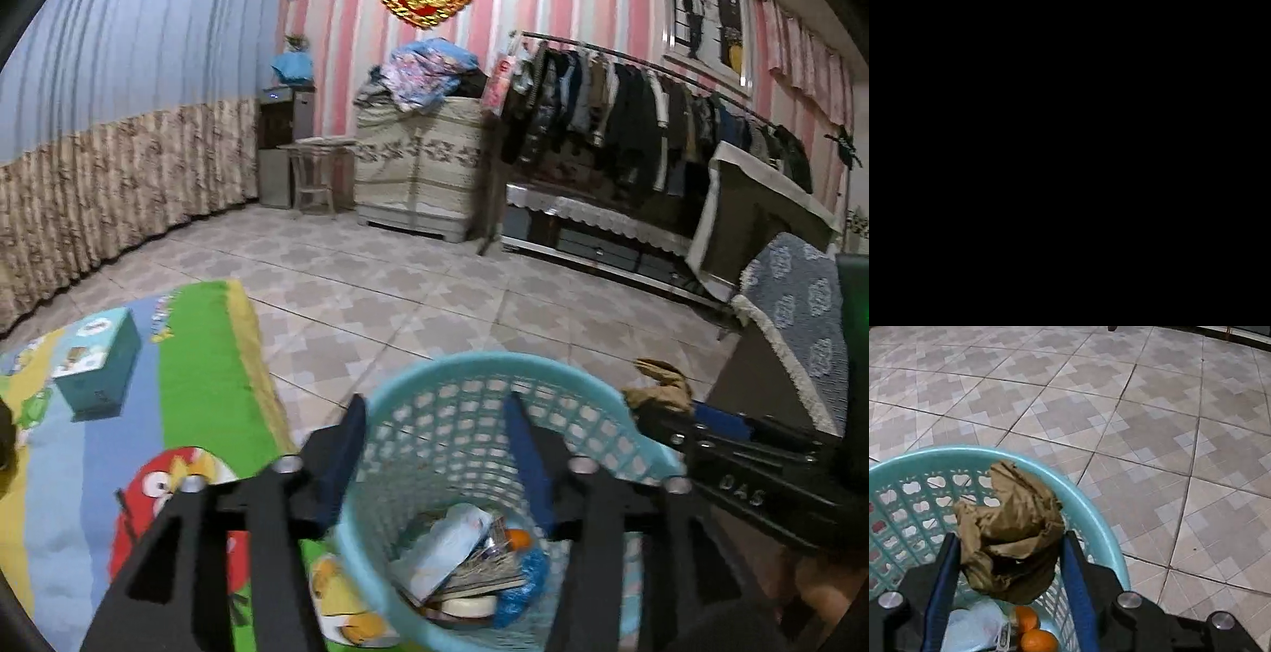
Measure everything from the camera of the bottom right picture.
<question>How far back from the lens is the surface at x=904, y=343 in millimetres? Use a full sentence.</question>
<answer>Seen from the camera, the surface at x=904, y=343 lies at a depth of 1806 mm.</answer>
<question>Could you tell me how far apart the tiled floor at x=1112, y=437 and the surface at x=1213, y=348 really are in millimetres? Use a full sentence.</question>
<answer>Measured point to point, the tiled floor at x=1112, y=437 and the surface at x=1213, y=348 are 944 mm apart.</answer>
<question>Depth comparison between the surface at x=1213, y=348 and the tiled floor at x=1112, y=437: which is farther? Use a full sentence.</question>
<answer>From the camera's viewpoint, the farther of the surface at x=1213, y=348 and the tiled floor at x=1112, y=437 is the surface at x=1213, y=348.</answer>
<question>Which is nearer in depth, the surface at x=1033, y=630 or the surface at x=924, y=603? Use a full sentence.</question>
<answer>Depth-wise, of the surface at x=1033, y=630 and the surface at x=924, y=603, the nearer is the surface at x=924, y=603.</answer>
